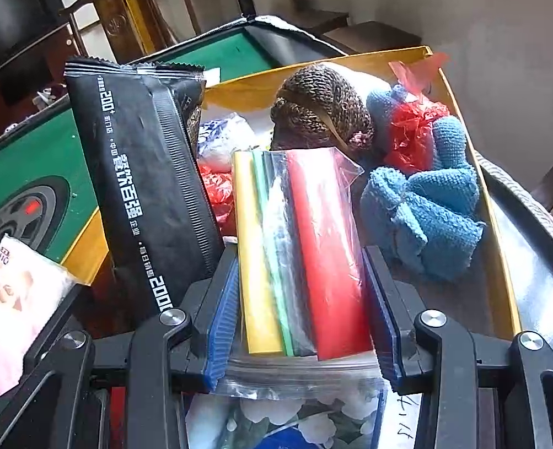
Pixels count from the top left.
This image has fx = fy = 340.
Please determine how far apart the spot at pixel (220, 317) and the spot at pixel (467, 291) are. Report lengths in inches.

4.1

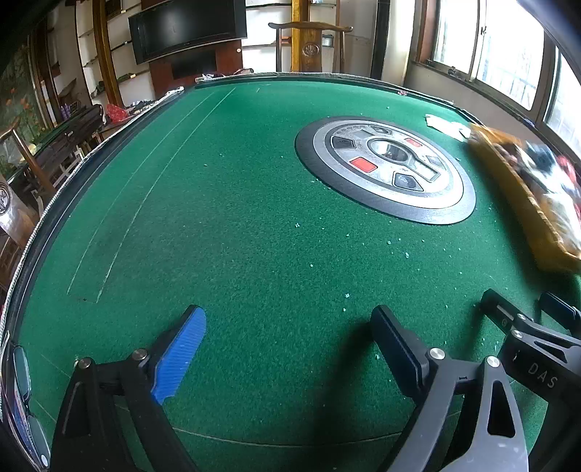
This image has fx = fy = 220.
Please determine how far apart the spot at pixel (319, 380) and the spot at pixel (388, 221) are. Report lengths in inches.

4.9

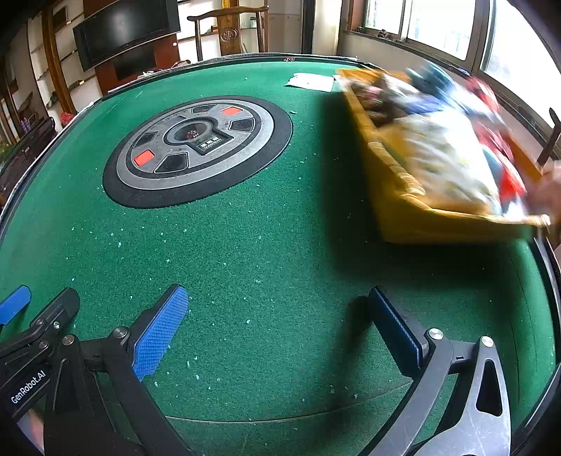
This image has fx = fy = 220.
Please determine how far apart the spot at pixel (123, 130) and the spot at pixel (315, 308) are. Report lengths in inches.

13.9

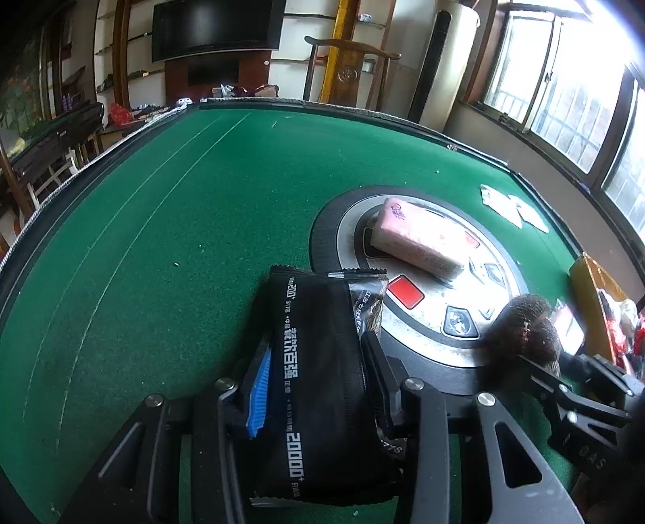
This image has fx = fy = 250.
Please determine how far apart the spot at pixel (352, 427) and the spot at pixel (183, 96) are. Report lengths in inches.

102.0

